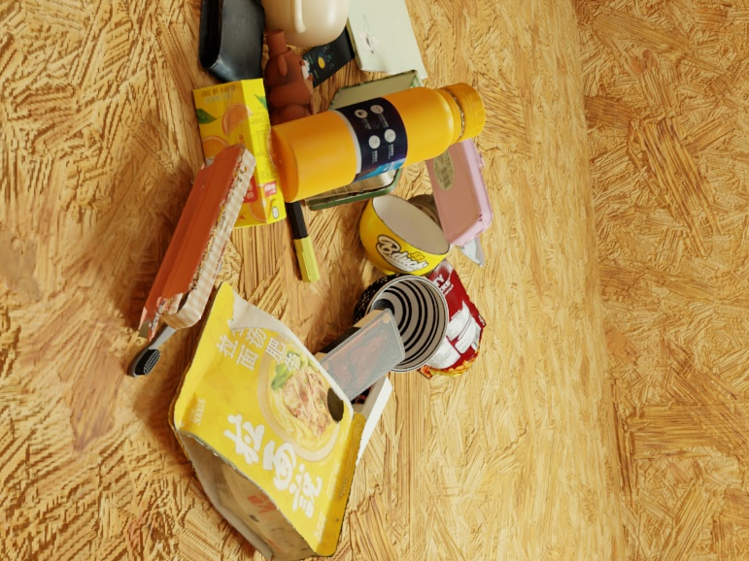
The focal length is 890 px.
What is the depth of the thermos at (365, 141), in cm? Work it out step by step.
Opposite edges: (275, 164), (484, 105)
True span across the line of sight ≈ 22.0 cm
Span in the image = √((484 − 275)² + (164 − 105)²) = 217 px
Depth = focal length × true span / span in the image = 890 × 22.0 / 217 = 90.2 cm
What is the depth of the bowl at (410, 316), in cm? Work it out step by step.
Opposite edges: (401, 274), (401, 372)
True span across the line of sight ≈ 12.0 cm
Span in the image = 372 − 274 = 98 px
Depth = focal length × true span / span in the image = 890 × 12.0 / 98 = 109.0 cm
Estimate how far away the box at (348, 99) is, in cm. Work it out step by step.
Opposite edges: (415, 71), (310, 210)
True span across the line of sight ≈ 20.2 cm
Span in the image = √((415 − 310)² + (210 − 71)²) = 174 px
Depth = focal length × true span / span in the image = 890 × 20.2 / 174 = 103.3 cm
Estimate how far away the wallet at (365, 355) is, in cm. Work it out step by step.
Opposite edges: (323, 368), (392, 313)
True span across the line of sight ≈ 10.0 cm
Span in the image = √((392 − 323)² + (368 − 313)²) = 88 px
Depth = focal length × true span / span in the image = 890 × 10.0 / 88 = 101.1 cm
